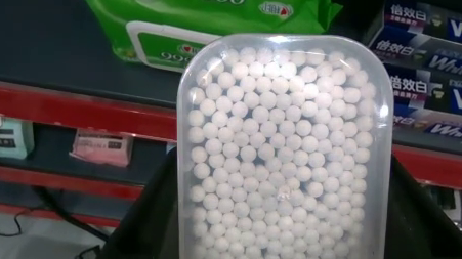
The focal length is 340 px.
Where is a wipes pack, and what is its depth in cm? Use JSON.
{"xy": [163, 17], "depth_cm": 26.6}
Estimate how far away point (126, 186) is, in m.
0.74
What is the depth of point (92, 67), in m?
0.35
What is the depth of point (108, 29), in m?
0.30
